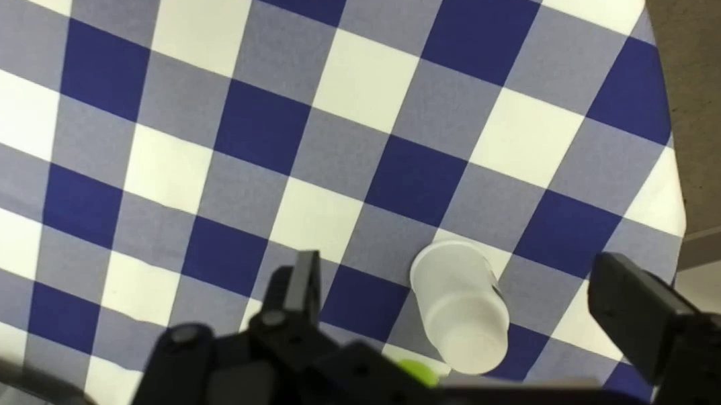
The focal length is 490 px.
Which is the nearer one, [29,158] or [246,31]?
[246,31]

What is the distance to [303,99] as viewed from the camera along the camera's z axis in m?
0.258

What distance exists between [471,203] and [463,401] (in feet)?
0.627

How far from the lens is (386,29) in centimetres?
24.4

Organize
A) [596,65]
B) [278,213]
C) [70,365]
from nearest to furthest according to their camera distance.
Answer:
[596,65] < [278,213] < [70,365]

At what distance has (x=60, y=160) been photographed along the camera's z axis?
281 millimetres

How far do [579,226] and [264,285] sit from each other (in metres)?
0.182

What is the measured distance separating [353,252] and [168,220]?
0.357 ft

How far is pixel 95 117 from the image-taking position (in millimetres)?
271

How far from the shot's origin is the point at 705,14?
2.939 ft

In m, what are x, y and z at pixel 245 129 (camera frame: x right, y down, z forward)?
(-0.062, -0.039, 0.266)

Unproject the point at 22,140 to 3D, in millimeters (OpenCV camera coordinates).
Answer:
(-190, -35, 279)

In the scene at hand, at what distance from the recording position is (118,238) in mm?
294

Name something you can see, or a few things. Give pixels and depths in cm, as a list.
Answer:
- white bottle [460, 306]: 22.3 cm

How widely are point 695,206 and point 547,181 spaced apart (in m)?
0.949

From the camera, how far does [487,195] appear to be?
0.265 metres

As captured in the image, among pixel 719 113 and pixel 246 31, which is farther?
pixel 719 113

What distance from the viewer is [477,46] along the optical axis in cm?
24.3
